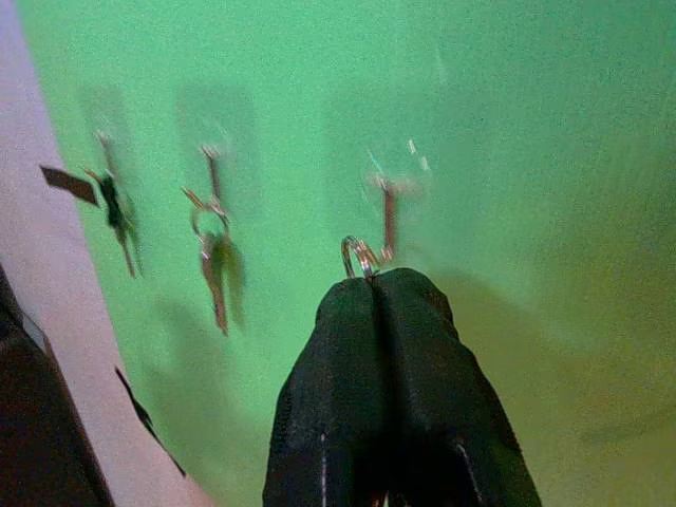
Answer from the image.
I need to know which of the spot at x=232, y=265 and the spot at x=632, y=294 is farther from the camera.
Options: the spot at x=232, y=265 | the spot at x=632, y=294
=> the spot at x=232, y=265
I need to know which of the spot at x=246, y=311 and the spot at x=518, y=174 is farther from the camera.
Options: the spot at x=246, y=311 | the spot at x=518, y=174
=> the spot at x=246, y=311
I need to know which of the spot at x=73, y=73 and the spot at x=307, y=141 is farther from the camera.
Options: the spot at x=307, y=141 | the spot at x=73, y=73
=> the spot at x=73, y=73
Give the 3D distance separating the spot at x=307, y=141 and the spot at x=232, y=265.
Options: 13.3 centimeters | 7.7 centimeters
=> 7.7 centimeters
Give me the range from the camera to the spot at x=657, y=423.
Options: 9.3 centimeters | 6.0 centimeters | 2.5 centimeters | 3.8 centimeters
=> 9.3 centimeters
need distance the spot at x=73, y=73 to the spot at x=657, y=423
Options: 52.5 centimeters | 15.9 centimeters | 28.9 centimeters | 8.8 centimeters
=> 28.9 centimeters
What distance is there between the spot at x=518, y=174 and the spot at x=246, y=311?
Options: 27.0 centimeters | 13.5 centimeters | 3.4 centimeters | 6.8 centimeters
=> 13.5 centimeters
